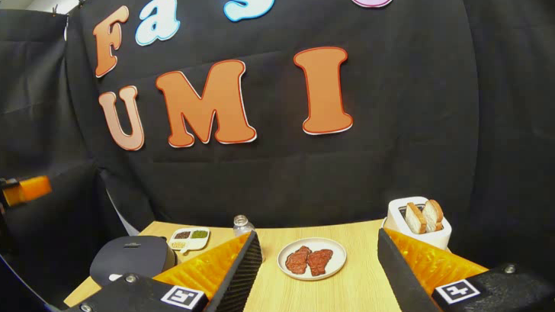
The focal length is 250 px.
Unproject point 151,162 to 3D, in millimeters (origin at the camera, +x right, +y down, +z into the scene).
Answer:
(-540, 45, 943)

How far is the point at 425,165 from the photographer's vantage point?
72.7cm

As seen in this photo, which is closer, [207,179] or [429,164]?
[429,164]

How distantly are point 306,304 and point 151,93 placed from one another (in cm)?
92.3

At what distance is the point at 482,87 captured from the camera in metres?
0.59

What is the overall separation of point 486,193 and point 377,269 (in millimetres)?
532

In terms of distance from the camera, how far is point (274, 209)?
34.26 inches

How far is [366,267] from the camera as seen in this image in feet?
1.81

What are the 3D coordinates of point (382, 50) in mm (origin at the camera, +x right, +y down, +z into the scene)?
(320, -367, 638)

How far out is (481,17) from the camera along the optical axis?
488 mm

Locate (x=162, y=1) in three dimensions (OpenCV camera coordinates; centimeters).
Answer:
(-48.4, -64.3, 69.1)

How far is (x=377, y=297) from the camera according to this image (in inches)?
17.20

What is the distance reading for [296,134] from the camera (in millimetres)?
761

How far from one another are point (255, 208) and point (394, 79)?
0.70 meters

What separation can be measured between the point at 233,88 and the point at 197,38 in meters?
0.25

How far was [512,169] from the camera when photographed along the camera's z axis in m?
0.51

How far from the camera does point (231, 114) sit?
2.548 feet

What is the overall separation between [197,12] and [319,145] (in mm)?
678

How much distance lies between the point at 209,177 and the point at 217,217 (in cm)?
19.8

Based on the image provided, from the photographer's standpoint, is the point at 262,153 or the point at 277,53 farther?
the point at 262,153

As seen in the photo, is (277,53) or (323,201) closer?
(277,53)
